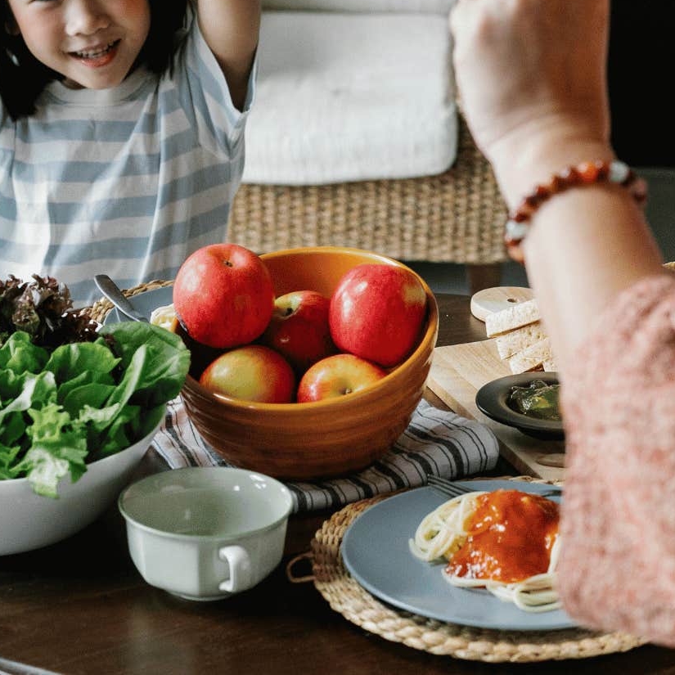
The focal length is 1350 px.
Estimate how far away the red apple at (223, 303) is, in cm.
114.4
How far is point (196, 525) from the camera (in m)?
0.97
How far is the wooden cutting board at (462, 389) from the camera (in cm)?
132.8
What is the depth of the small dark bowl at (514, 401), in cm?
122.3
